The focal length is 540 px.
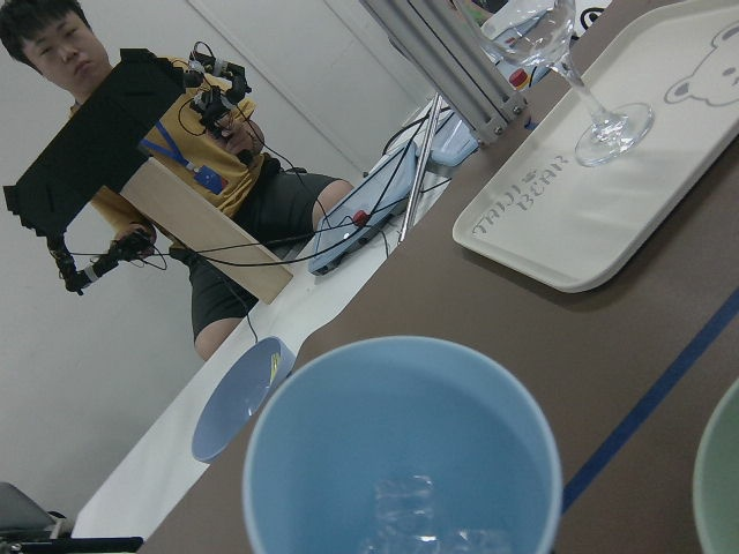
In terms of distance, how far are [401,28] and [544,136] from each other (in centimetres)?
18.8

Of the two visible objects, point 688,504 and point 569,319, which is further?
point 569,319

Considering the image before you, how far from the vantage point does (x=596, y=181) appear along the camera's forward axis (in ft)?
1.439

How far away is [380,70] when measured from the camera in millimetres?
2468

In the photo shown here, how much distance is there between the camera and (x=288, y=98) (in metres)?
2.379

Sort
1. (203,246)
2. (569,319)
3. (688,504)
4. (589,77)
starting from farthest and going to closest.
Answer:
(203,246) → (589,77) → (569,319) → (688,504)

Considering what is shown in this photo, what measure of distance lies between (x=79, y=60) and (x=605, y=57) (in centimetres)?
138.7

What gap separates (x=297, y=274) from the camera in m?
1.220

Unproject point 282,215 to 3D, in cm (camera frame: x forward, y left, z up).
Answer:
(146.2, 23.9, 17.7)

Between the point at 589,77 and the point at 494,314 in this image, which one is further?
the point at 589,77

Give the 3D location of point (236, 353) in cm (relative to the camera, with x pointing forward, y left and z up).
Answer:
(119.7, 29.9, -16.4)

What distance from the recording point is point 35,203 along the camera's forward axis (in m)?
1.053

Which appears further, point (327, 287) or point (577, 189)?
point (327, 287)

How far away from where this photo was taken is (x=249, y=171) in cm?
161.0

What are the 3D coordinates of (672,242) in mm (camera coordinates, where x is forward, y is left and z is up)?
(343, -193, 24)

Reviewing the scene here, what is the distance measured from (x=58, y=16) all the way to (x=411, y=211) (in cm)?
115.4

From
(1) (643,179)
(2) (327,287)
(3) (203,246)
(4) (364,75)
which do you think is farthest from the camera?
(4) (364,75)

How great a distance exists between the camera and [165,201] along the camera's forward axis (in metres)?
1.125

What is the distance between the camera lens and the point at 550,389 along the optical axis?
34.2 cm

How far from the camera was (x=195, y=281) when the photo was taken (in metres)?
1.543

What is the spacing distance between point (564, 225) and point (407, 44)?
27.5 centimetres

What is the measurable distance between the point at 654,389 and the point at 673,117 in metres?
0.241

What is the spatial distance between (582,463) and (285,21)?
238.5cm
